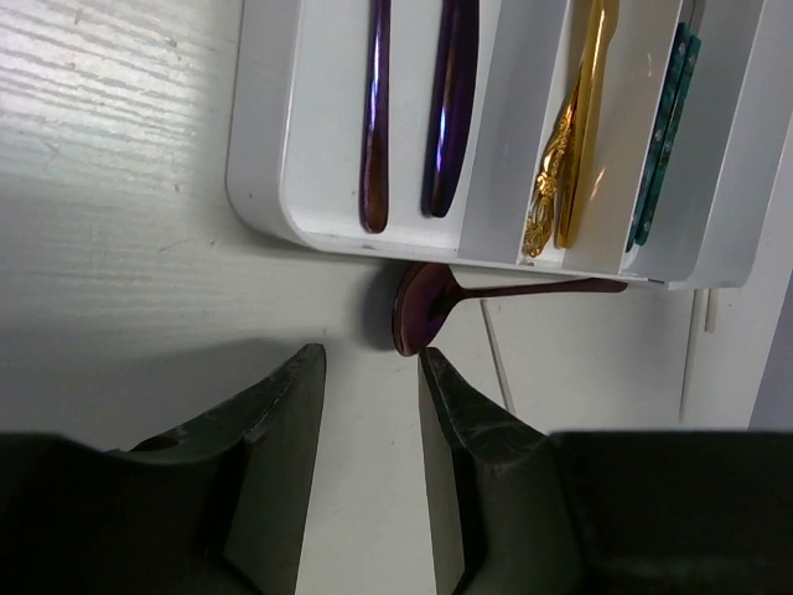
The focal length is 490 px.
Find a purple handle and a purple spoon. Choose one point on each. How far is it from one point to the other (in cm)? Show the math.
Purple handle: pixel (459, 46), depth ≈ 17.9 cm
Purple spoon: pixel (430, 291), depth ≈ 19.0 cm
Difference across the image ≈ 9.1 cm
Depth difference = 19.0 - 17.9 = 1.1 cm
Distance = sqrt(difference across the image^2 + depth difference^2) = sqrt(9.1^2 + 1.1^2) = 9.2 cm
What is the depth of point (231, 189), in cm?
14.1
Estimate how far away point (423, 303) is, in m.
0.188
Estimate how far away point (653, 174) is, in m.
0.279
